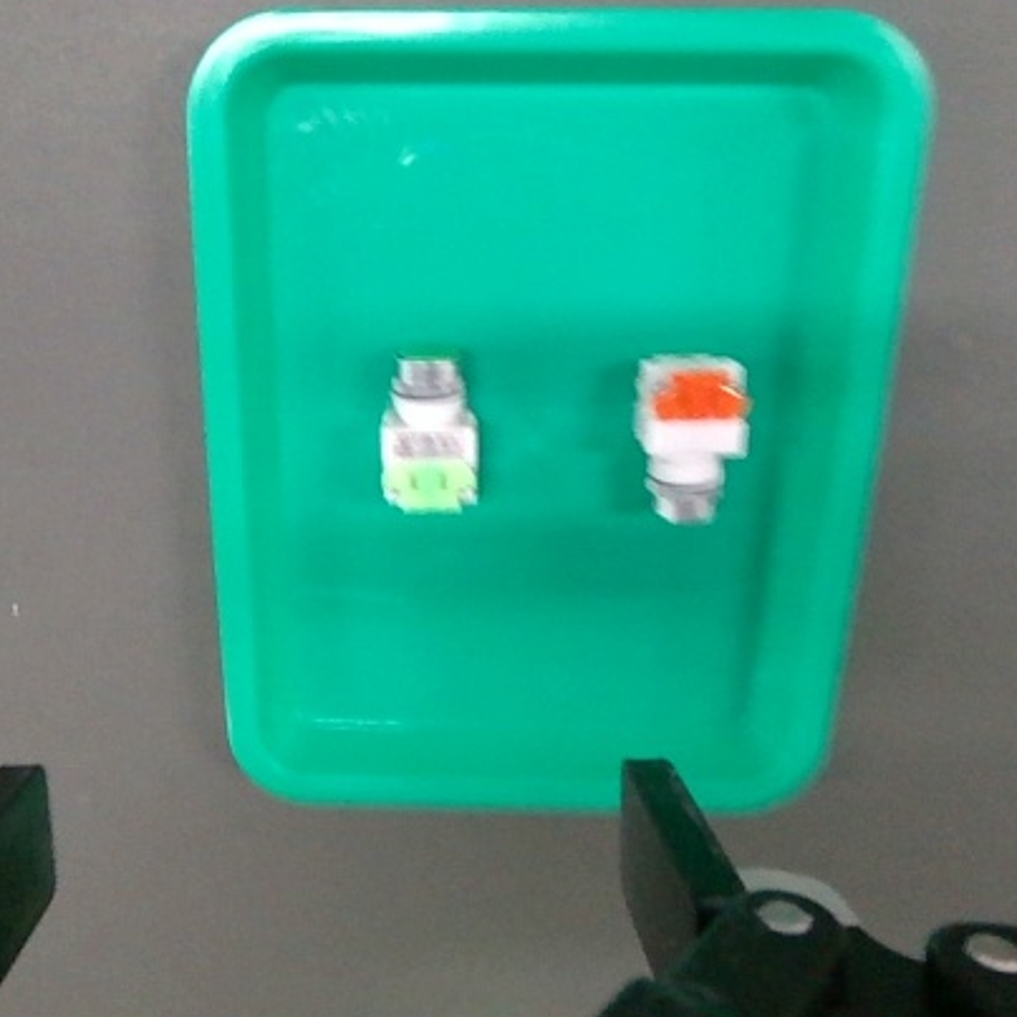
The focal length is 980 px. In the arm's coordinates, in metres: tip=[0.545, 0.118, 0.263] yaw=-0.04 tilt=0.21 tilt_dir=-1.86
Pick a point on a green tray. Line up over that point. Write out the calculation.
Green tray: pixel (558, 195)
Where the gripper would land: (404, 444)
Offset right in the image ≈ 0.060 m
Offset up in the image ≈ 0.093 m
Image right, in the arm's axes = (cos(yaw), sin(yaw)) = (cos(-0.04), sin(-0.04)) = (0.999, -0.040)
Image up, in the arm's axes = (-sin(yaw), cos(yaw)) = (0.040, 0.999)
Move = offset right × image right + offset up × image up = 0.060 × (0.999, -0.040) + 0.093 × (0.040, 0.999) = (0.064, 0.091) m
Goal = tip + move = (0.545, 0.118) + (0.064, 0.091) = (0.609, 0.209) m
Length of the move = √(0.064² + 0.091²) = 0.111 m
Already lined up (within 0.02 m)? 0.111 ≥ 0.02, so no
